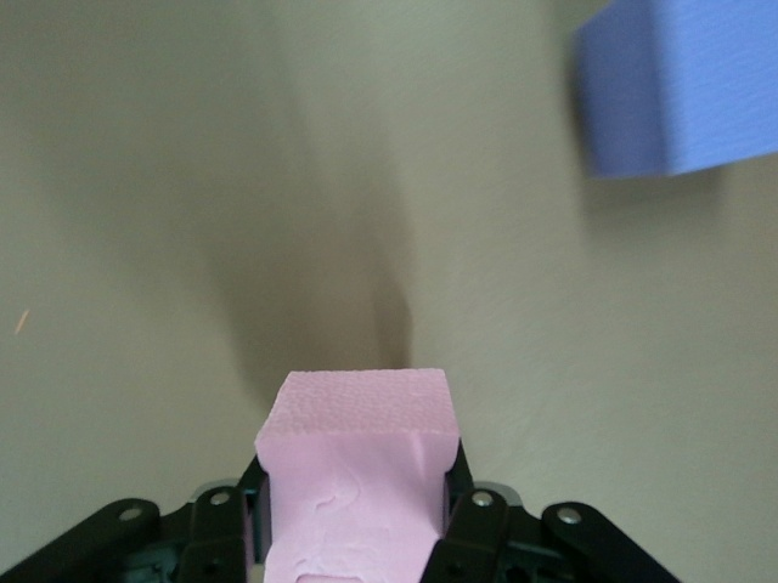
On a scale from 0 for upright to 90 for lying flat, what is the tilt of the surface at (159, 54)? Approximately 90°.
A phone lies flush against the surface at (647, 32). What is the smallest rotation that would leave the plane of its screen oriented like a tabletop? Approximately 87°.
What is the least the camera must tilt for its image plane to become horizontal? Approximately 12°.
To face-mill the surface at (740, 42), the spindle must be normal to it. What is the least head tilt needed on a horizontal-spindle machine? Approximately 89°.
